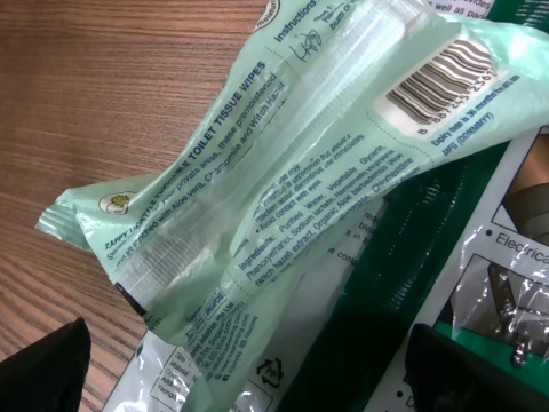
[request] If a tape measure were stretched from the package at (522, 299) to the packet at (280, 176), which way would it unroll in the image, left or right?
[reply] Left.
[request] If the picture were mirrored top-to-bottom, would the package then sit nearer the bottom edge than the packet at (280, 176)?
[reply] No.
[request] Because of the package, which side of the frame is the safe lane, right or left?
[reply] Left.
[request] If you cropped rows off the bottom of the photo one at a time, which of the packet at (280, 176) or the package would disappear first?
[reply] The package.
